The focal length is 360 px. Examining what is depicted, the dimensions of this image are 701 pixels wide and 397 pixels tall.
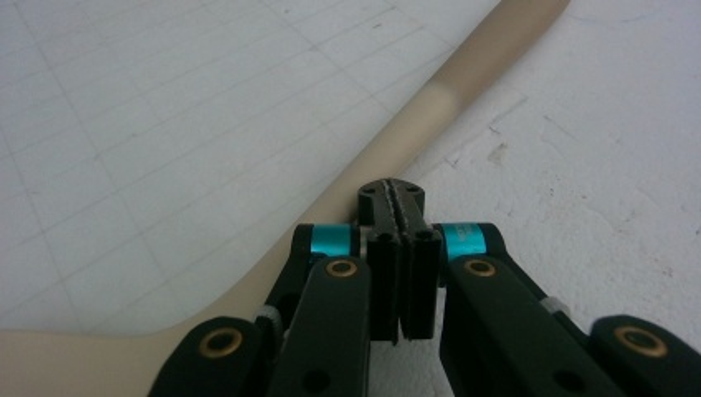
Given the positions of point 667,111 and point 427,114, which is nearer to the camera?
point 427,114

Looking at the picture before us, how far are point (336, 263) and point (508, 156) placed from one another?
0.299ft

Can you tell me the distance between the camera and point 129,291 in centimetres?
10.3

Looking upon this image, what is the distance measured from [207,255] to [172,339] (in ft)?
0.084

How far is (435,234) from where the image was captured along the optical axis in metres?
0.069

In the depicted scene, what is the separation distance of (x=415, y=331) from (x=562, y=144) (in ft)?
0.324

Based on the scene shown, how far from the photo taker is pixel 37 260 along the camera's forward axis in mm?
107

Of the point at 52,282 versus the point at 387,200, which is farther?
the point at 52,282

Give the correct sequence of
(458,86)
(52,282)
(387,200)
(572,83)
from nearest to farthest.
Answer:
1. (387,200)
2. (52,282)
3. (458,86)
4. (572,83)

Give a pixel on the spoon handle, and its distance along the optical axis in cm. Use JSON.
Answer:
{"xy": [414, 124], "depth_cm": 11.0}

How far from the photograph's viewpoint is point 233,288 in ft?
0.320

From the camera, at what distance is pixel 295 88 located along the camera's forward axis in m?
0.144

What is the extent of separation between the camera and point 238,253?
109mm

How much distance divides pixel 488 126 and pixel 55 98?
6.67 inches

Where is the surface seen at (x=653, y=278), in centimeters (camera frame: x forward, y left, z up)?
(10.5, -8.9, -2.4)

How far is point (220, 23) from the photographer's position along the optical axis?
0.545ft

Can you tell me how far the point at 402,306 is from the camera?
71 mm

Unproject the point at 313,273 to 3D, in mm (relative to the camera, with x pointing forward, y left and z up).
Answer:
(61, 6, -13)
